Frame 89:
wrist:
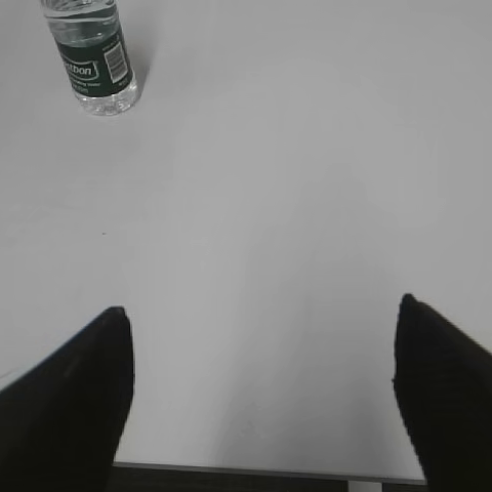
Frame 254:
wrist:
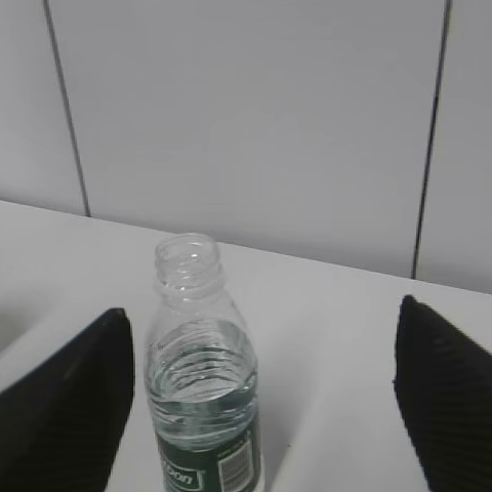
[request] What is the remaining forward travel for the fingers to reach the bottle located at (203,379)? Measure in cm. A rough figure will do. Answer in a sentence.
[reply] The bottle located at (203,379) is 10 cm ahead.
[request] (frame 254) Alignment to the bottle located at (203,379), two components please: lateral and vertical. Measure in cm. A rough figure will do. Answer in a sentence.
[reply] I'd say 3 cm to the left and 10 cm down.
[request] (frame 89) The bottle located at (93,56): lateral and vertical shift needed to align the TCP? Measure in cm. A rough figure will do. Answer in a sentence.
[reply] Move 14 cm to the left and 3 cm up.
